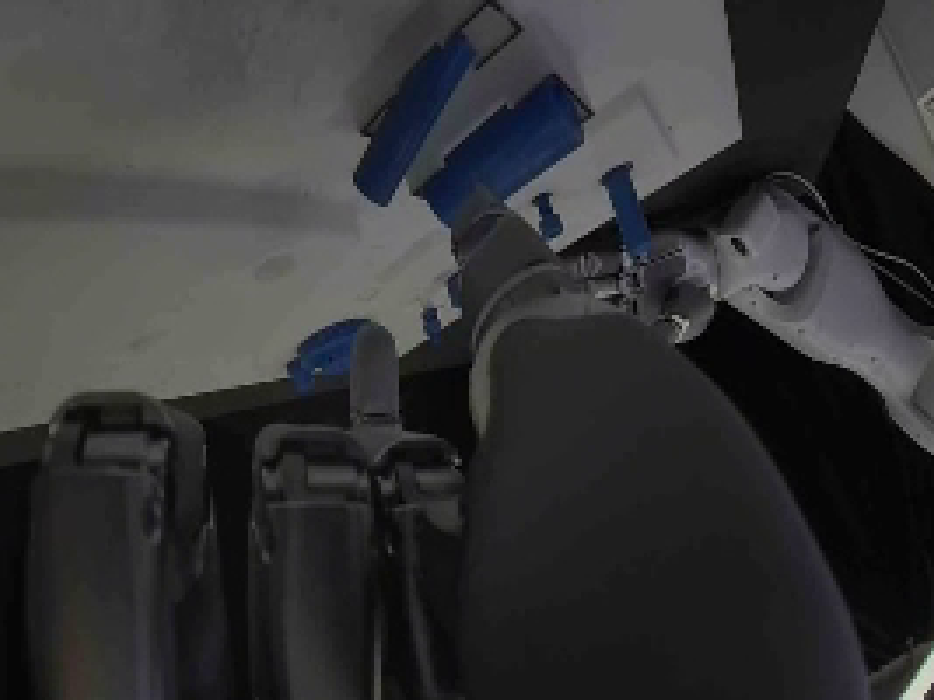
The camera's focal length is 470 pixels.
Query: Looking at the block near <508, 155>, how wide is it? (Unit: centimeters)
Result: 2.4 cm wide.
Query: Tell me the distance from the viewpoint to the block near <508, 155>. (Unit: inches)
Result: Somewhere near 5.9 in.
